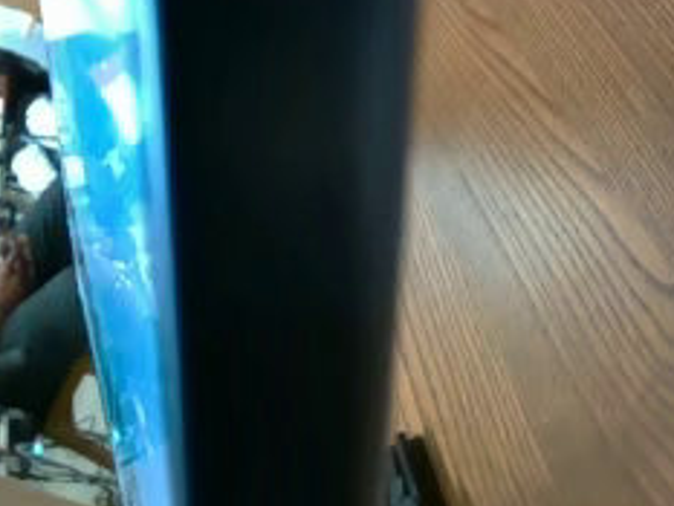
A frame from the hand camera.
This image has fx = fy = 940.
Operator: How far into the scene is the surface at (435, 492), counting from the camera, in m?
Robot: around 0.604 m
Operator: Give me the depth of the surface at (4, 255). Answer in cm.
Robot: around 201.4 cm
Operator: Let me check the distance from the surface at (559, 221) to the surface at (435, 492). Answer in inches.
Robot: around 7.2 in
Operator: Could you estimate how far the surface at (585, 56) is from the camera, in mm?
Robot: around 600 mm
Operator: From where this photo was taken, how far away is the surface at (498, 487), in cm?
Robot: around 56.0 cm
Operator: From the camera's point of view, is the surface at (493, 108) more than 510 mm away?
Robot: yes
